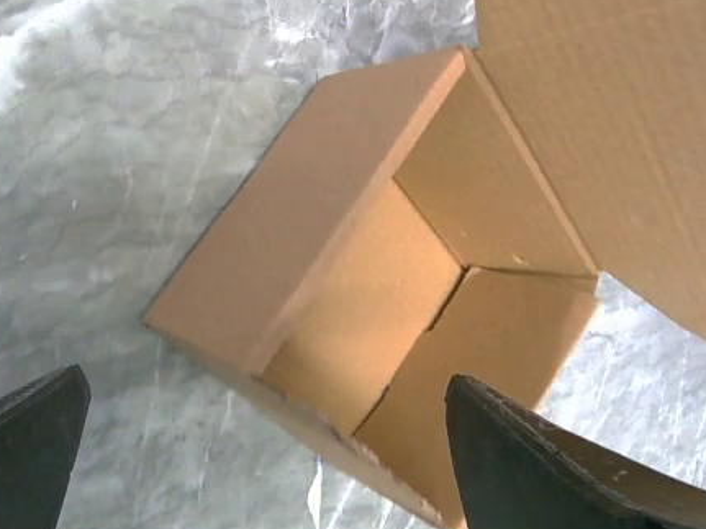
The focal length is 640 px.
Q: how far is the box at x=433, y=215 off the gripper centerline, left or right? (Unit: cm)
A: Right: 6.1cm.
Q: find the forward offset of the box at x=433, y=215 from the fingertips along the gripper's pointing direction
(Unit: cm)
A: 10.6cm.
